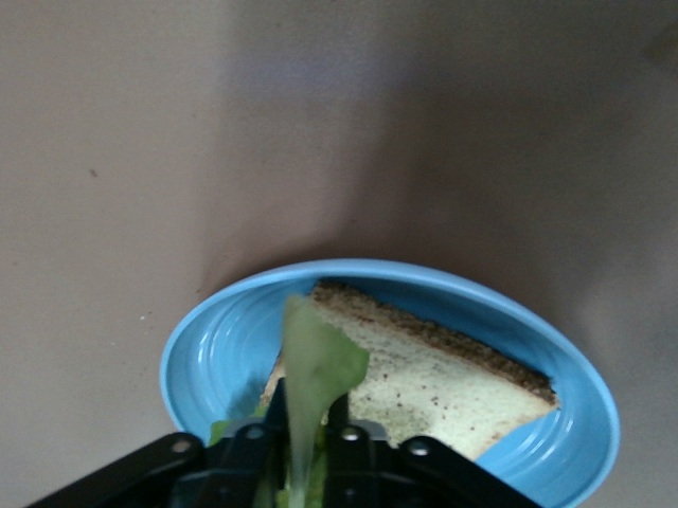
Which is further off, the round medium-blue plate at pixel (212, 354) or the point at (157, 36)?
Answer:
round medium-blue plate at pixel (212, 354)
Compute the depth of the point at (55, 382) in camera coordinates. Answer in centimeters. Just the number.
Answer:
25.9
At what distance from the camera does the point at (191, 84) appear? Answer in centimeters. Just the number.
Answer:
13.3
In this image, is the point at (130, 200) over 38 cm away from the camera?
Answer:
No.
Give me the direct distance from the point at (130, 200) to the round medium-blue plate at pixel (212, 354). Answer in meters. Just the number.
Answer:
0.077
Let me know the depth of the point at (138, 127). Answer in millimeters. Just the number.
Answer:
145
